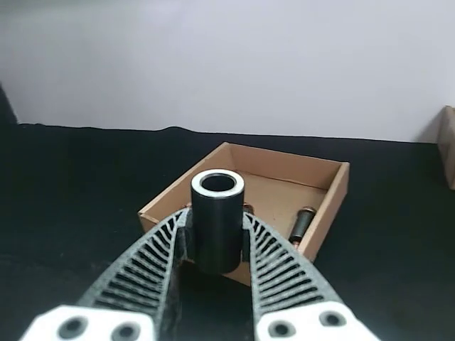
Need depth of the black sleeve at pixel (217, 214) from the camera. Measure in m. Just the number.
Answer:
0.115
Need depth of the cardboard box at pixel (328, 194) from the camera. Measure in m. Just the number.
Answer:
0.299
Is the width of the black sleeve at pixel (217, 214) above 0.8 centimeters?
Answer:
yes
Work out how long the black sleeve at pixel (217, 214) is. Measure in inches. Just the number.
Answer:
1.6
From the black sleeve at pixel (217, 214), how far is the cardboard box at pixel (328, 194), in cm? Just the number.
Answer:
20.9
